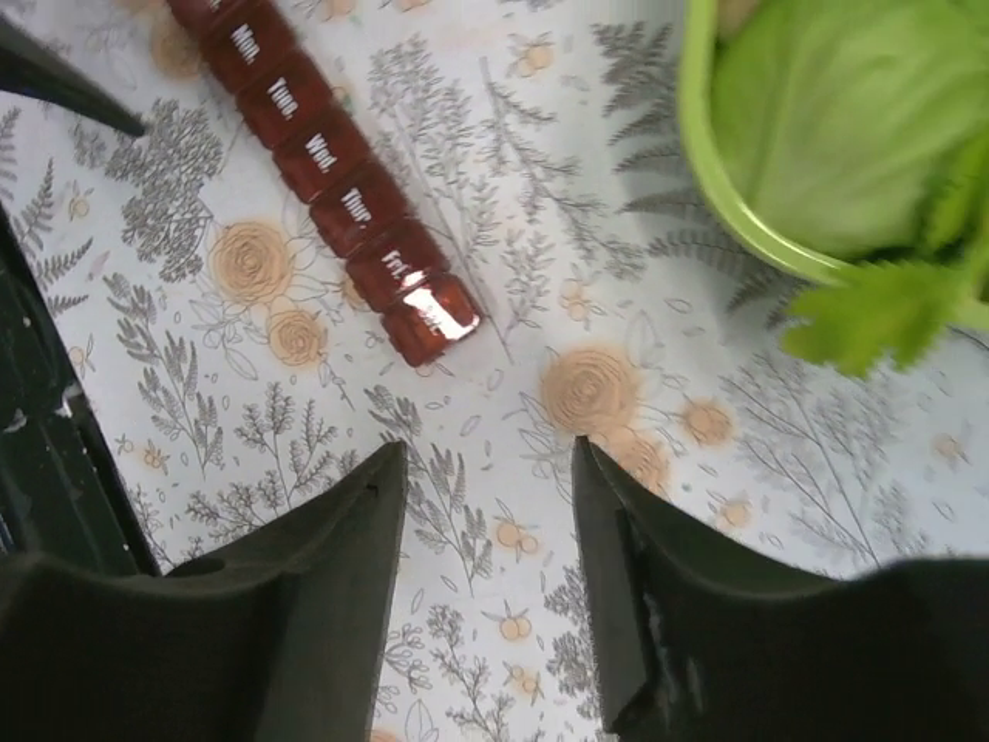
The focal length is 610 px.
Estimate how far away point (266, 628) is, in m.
0.06
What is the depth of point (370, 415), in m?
0.29
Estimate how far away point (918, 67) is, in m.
0.17
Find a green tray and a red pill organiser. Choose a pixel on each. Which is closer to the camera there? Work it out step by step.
Green tray: pixel (767, 246), depth ~ 19.3 cm
Red pill organiser: pixel (362, 215), depth ~ 26.0 cm
Depths: 19.3 < 26.0
Closer: green tray
